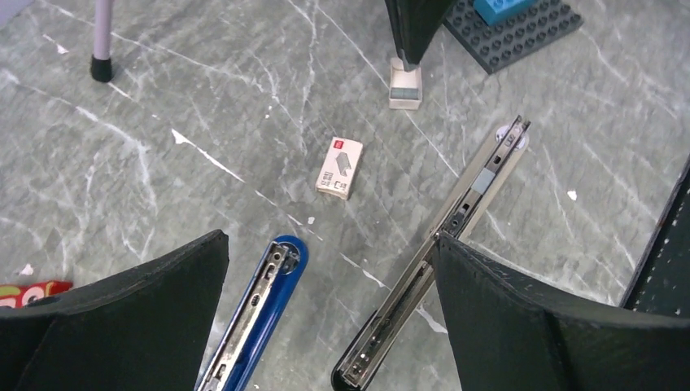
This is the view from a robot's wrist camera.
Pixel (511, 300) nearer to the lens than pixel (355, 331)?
Yes.

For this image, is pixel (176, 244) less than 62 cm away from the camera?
Yes.

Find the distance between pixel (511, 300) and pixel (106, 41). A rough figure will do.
43 cm.

